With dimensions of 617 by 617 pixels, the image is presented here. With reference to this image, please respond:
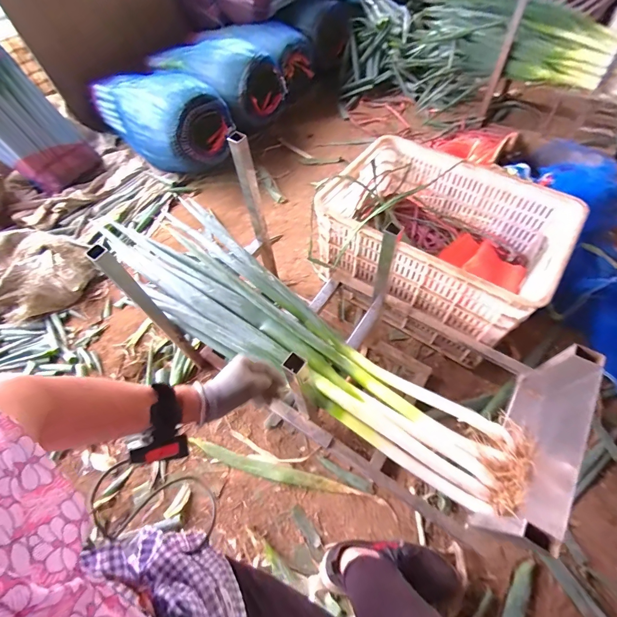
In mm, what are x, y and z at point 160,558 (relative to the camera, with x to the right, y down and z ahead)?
(-153, 259, 344)

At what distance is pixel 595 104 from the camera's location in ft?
3.96

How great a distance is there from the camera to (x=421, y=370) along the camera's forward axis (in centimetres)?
83.2

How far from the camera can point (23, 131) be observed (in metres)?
1.35

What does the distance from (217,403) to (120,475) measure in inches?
20.47

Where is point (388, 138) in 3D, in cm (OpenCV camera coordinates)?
(21.2, -45.3, 88.4)

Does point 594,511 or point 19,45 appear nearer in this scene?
point 594,511

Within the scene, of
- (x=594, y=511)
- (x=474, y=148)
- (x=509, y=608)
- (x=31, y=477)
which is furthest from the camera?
(x=474, y=148)

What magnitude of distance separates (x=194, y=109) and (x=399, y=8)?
1.11 metres

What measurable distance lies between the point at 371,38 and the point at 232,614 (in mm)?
1922

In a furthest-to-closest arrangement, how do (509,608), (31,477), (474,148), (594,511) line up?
(474,148), (594,511), (509,608), (31,477)

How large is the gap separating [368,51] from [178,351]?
1.53 m

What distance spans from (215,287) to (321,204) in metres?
0.31

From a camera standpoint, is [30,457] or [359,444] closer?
[30,457]

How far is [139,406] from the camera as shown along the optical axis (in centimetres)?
39.0

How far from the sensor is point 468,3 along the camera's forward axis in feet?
3.94

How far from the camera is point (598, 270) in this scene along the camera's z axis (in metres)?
0.91

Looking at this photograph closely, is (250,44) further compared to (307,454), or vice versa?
(250,44)

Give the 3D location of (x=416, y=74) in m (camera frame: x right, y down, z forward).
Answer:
(0.486, -1.046, 1.485)

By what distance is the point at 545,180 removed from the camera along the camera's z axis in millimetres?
924

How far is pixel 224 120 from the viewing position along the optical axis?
1.13 meters

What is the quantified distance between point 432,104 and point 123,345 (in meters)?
1.55

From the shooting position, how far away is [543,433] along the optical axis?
57.6 centimetres
